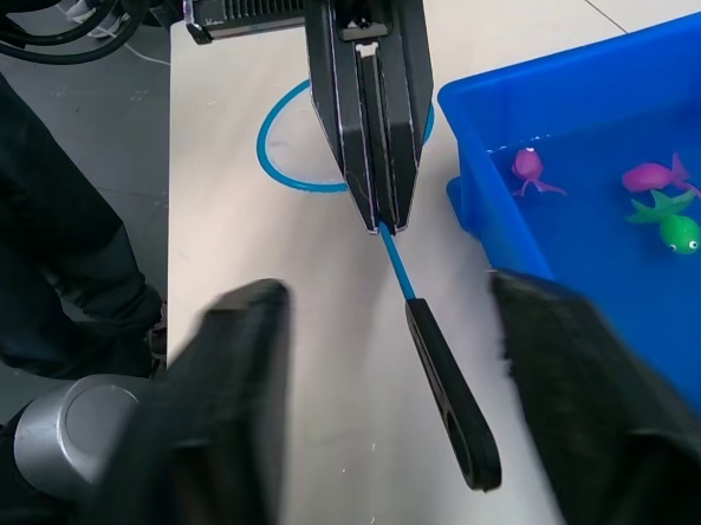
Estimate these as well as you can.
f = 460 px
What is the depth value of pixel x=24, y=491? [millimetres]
309

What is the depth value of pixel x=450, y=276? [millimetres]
256

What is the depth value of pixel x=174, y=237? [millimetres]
325

